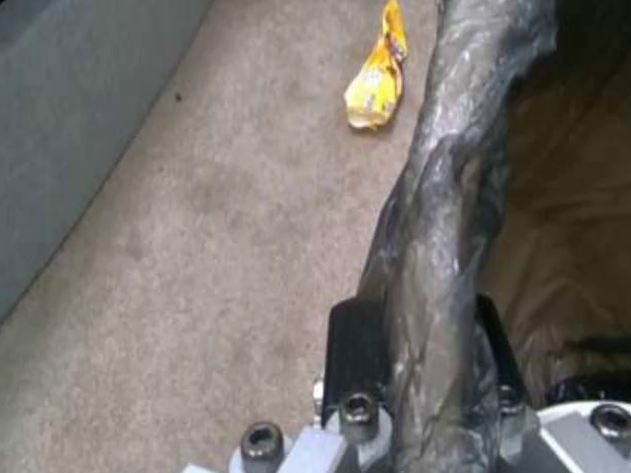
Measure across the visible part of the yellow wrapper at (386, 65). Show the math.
True span ~ 16.1 cm
Edges: (357, 127), (404, 28)
Span in pixels = sqrt((404 - 357)**2 + (127 - 28)**2) = 110 px
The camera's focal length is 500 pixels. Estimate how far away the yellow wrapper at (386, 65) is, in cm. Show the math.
Distance = focal length * true span / span in pixels = 500 * 16.1 / 110 = 73.2 cm
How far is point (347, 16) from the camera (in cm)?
81.8
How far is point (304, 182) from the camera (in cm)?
64.1
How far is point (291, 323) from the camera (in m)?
0.539
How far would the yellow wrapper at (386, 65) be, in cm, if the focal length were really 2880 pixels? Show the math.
Distance = focal length * true span / span in pixels = 2880 * 16.1 / 110 = 421.5 cm
